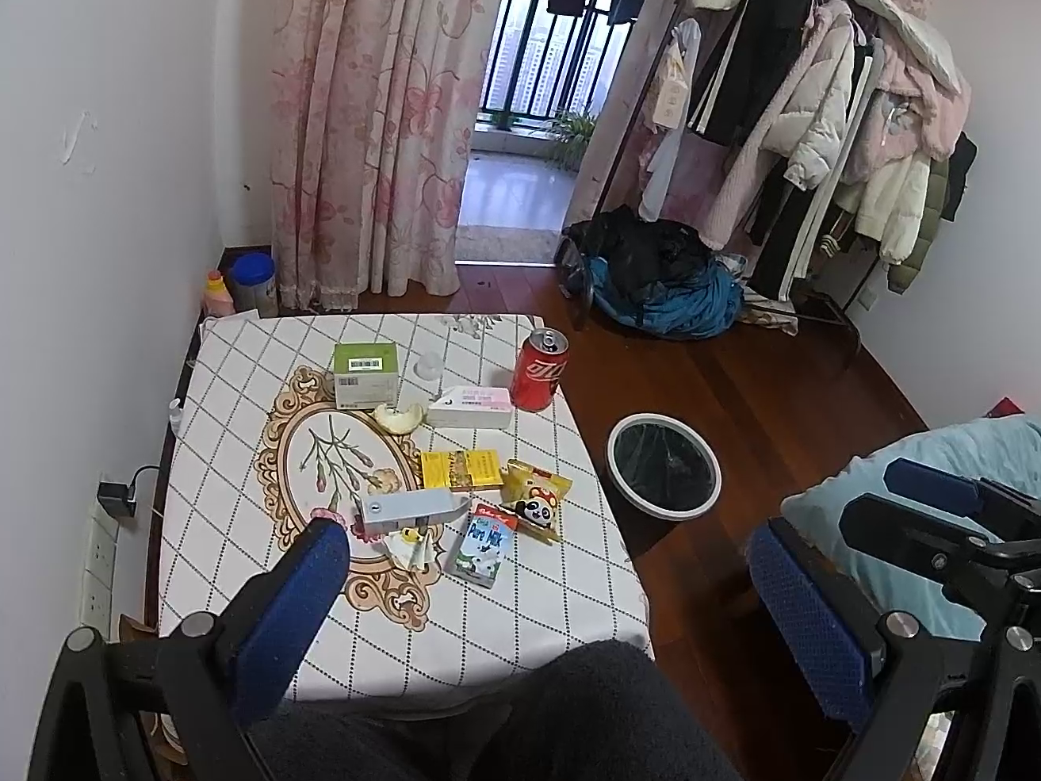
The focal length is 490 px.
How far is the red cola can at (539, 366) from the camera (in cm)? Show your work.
Physical span ≈ 12.5 cm
Endpoints: (525, 411), (552, 329)
Apparent span = √((552 − 525)² + (411 − 329)²) = 86 px
Depth = focal length × physical span ÷ apparent span = 490 × 12.5 ÷ 86 = 71.2 cm
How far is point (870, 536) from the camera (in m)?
0.123
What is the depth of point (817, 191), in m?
1.310
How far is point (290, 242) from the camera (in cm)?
119.2
